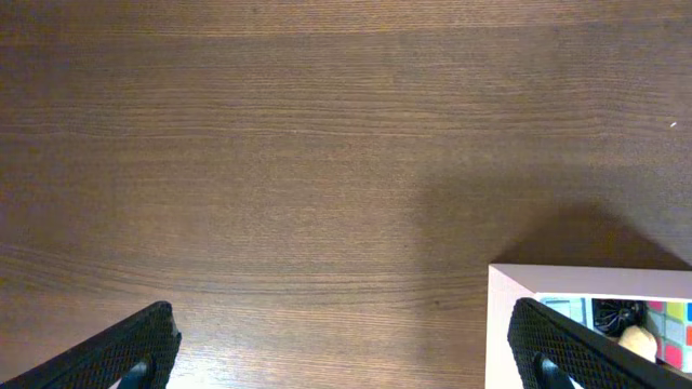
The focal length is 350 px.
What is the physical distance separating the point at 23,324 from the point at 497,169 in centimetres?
53.8

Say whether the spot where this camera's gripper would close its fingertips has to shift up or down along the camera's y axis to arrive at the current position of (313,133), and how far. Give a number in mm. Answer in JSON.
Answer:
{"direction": "up", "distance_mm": 96}

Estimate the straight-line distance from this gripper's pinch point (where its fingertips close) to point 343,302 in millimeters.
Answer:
267

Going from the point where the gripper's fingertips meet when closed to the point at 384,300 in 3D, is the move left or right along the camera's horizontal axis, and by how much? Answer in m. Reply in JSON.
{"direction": "right", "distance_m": 0.038}

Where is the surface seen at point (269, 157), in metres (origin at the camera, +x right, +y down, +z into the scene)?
(-0.079, -0.039, 0.361)

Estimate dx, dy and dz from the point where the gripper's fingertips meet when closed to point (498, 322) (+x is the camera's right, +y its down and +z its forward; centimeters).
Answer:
(13.3, 7.6, 20.6)

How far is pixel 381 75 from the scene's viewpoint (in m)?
0.349

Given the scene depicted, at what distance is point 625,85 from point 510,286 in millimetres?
224

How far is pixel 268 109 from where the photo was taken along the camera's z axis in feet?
1.185

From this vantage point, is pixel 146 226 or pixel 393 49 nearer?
pixel 393 49

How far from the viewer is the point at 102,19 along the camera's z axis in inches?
15.02

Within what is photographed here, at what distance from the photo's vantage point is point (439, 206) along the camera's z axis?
0.342 meters

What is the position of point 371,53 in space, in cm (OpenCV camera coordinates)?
(2.5, -14.2, 35.0)

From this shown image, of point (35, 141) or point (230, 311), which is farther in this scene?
point (35, 141)

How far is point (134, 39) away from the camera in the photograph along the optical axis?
377 millimetres

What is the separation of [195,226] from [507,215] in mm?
316

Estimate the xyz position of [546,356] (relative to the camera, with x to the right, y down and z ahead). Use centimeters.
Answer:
(4.6, 3.7, 7.9)

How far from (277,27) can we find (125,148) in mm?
209

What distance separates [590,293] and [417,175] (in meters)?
0.169

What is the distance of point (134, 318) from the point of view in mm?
80

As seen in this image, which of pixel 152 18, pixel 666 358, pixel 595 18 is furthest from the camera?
pixel 152 18

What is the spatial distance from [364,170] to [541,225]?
6.94 inches

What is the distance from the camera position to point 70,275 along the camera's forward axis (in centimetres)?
38.4

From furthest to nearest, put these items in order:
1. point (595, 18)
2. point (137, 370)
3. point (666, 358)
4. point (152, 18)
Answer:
1. point (152, 18)
2. point (595, 18)
3. point (666, 358)
4. point (137, 370)

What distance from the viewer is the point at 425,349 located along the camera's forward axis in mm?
343

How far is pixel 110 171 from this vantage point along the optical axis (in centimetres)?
38.0

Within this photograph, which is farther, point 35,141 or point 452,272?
point 35,141
